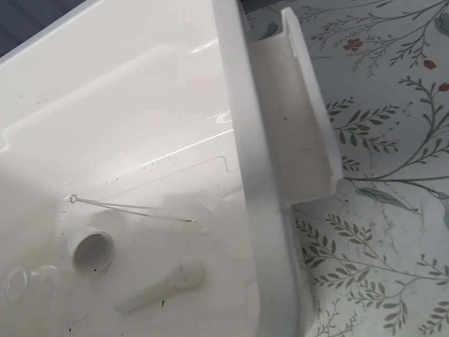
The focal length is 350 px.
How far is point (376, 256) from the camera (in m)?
0.257
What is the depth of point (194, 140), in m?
0.368
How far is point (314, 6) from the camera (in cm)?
36.6
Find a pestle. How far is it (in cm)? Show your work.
Location: (160, 286)
Opposite edges: (135, 309), (202, 263)
Size in pixels = √((202 - 135)² + (309 - 263)²) = 81 px
Actual size ≈ 8.1 cm
Depth = focal length × actual size / size in pixels = 350 × 8.1 / 81 = 35.0 cm
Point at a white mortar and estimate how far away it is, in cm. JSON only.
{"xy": [92, 253], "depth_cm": 35.8}
